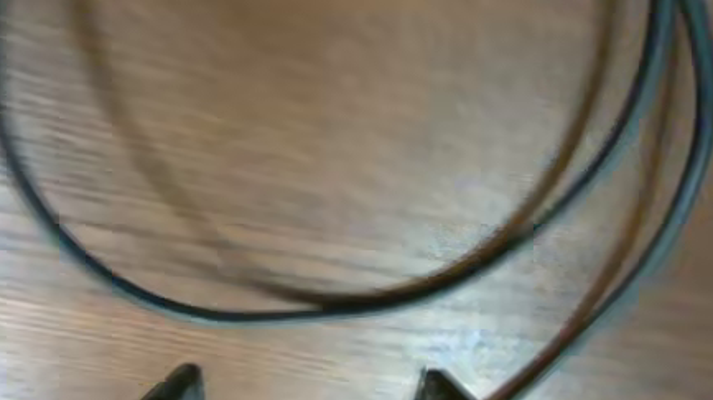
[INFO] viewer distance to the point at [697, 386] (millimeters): 178
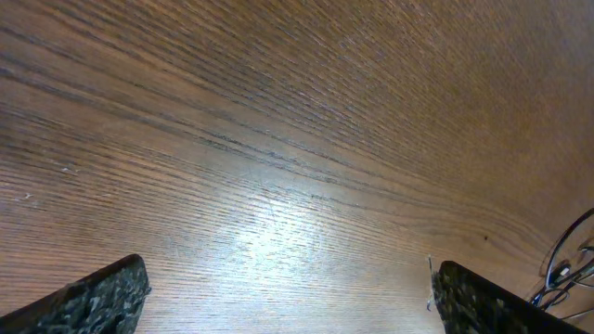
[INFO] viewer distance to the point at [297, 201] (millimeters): 150
